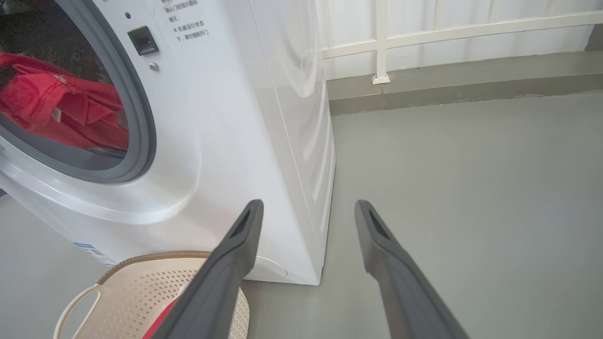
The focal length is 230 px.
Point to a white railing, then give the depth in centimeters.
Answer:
(382, 43), 98.1 centimeters

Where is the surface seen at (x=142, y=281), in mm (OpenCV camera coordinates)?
(-347, 200, 508)

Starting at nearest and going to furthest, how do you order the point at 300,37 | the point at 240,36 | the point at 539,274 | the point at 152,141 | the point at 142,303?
the point at 240,36 < the point at 152,141 < the point at 300,37 < the point at 539,274 < the point at 142,303

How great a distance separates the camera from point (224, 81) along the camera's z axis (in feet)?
0.701

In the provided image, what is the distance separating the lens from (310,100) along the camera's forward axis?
1.441ft

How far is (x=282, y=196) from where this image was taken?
1.015 feet

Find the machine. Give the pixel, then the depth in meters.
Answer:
(225, 141), 0.263 meters

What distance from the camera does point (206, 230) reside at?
1.323 ft

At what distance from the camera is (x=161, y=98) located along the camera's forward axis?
0.259 m

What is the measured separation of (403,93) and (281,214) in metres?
0.914

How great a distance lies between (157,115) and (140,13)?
10.7 cm

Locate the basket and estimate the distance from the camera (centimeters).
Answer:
(118,292), 48.0 centimeters

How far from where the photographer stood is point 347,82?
3.811 feet

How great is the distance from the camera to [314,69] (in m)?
0.490

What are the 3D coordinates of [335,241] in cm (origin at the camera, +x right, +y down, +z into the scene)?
(9.1, 12.9, 58.8)

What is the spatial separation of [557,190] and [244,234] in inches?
32.33

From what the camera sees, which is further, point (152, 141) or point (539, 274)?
point (539, 274)

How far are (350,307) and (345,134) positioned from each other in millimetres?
678

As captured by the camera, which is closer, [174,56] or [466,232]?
[174,56]

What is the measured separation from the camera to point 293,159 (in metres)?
0.329
